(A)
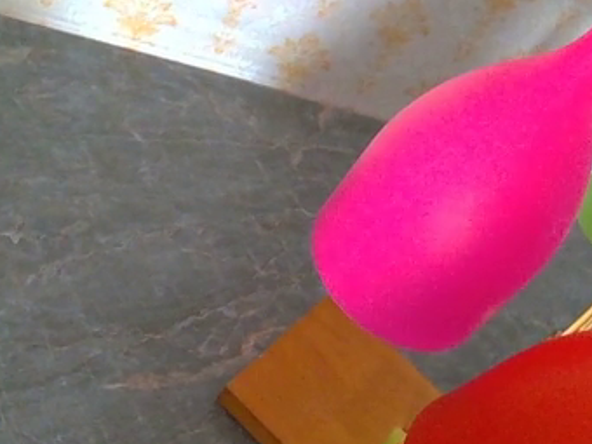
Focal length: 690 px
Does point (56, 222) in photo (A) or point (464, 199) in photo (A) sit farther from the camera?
point (56, 222) in photo (A)
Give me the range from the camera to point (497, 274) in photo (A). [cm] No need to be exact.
23
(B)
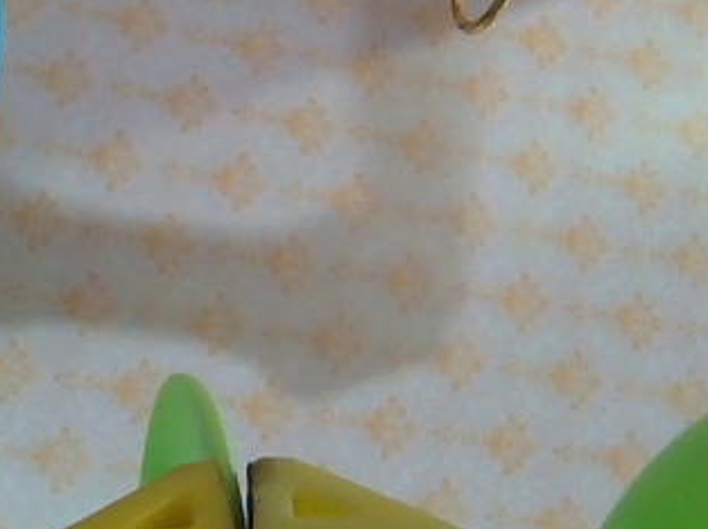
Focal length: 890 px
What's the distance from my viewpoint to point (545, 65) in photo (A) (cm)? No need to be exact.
21
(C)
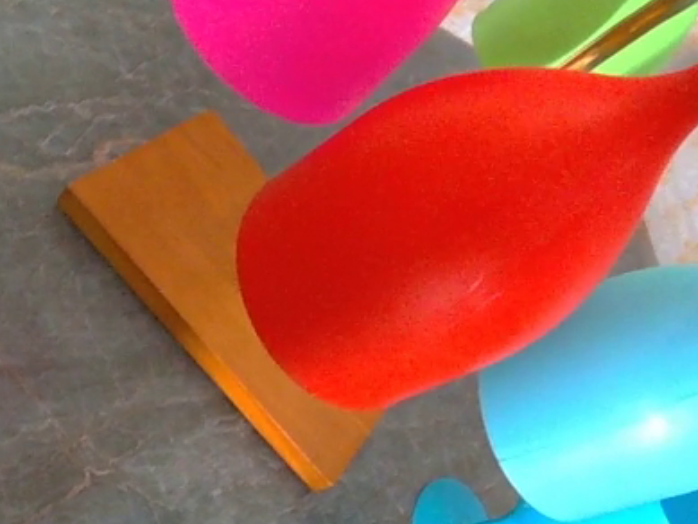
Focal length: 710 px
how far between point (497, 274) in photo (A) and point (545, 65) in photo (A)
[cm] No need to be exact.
7
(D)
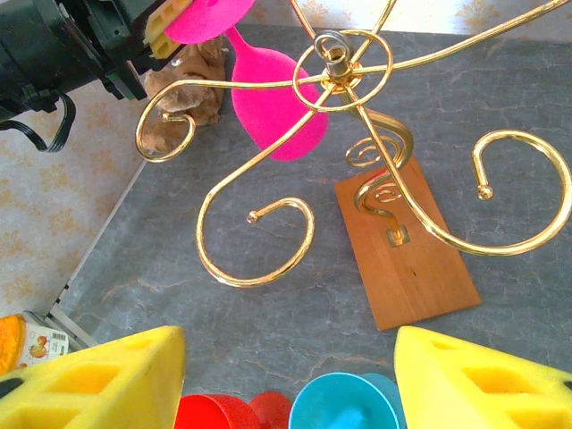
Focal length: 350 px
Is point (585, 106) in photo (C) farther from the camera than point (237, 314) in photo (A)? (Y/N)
N
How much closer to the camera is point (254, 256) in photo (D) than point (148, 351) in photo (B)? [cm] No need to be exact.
30
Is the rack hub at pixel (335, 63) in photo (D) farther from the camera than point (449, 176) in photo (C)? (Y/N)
Y
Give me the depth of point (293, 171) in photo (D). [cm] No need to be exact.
57
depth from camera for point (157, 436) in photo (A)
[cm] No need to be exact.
38
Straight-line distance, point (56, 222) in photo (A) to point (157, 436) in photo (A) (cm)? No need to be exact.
16
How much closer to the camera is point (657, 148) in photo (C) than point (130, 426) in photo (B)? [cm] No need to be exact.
67
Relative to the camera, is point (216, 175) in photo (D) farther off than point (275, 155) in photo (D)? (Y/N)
Y
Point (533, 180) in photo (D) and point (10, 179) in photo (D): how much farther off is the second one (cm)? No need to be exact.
15
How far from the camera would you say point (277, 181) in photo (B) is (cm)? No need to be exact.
89
